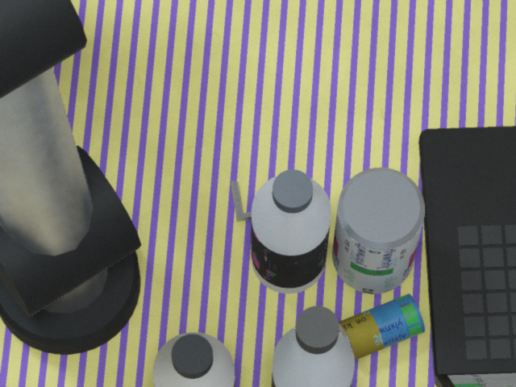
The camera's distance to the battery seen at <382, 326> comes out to 1.7m.
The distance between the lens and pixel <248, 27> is 1.8m.
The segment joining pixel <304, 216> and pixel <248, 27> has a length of 0.3m.
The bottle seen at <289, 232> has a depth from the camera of 1.6m.
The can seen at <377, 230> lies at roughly 1.7m from the camera.
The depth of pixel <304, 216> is 1.6m.
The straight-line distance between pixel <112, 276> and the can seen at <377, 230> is 0.2m.
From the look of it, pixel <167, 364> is 1.6m from the camera.
